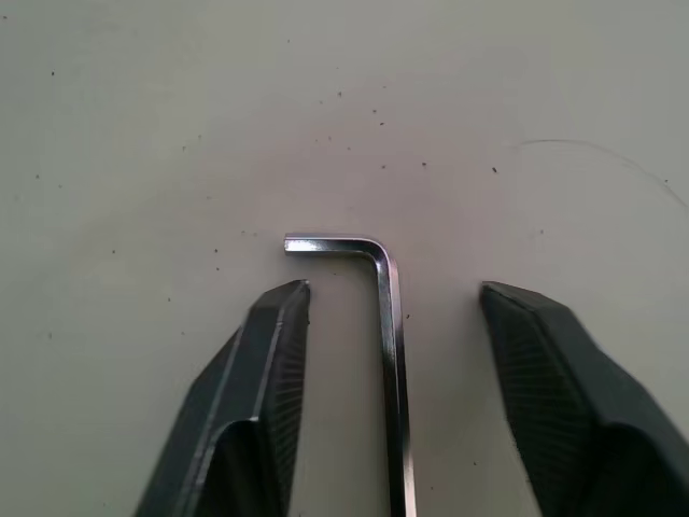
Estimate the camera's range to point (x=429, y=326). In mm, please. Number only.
99
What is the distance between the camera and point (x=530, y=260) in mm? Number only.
103
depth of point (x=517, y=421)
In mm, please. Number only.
83
